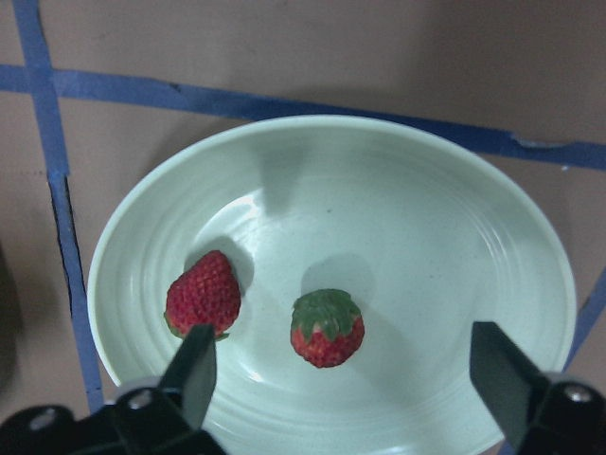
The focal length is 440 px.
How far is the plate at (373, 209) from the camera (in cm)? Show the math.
Real size ≈ 18.2 cm
Opposite edges: (88, 285), (573, 285)
Apparent size = 573 - 88 = 485 px
Depth = focal length · real size / apparent size = 440 · 18.2 / 485 = 16.5 cm
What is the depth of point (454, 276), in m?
0.185
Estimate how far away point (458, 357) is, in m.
0.205
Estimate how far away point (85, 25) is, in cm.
15.0
